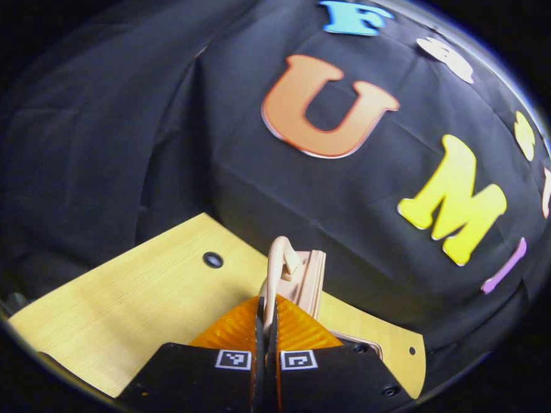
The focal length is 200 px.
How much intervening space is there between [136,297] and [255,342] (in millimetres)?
302

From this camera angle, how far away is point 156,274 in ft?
1.02

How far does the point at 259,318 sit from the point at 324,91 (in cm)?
50.2

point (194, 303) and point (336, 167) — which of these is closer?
point (194, 303)

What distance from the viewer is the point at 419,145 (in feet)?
1.18

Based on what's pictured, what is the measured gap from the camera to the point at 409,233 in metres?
0.41

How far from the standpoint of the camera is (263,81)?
41.2 cm

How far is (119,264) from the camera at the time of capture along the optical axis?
27.6 centimetres

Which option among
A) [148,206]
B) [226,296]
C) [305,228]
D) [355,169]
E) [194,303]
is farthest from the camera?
[148,206]

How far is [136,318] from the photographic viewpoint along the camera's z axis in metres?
0.21

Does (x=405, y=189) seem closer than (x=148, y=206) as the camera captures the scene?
Yes

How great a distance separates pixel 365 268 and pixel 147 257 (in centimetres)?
53.3

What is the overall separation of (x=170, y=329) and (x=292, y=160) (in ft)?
1.52

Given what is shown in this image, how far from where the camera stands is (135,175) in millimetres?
486

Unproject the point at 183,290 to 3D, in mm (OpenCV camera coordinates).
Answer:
(-173, 179, 314)

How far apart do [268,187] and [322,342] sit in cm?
43.0

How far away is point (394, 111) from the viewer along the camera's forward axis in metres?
0.36

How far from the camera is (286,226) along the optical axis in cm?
50.4

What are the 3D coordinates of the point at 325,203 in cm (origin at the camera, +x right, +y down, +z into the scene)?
(11.8, -0.8, 45.7)

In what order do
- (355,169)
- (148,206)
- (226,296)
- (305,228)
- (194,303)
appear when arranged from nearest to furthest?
(194,303), (226,296), (355,169), (305,228), (148,206)

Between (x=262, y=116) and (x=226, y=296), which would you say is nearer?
(x=226, y=296)

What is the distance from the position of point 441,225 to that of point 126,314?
71.3cm

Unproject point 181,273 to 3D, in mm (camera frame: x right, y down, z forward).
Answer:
(-190, 153, 346)
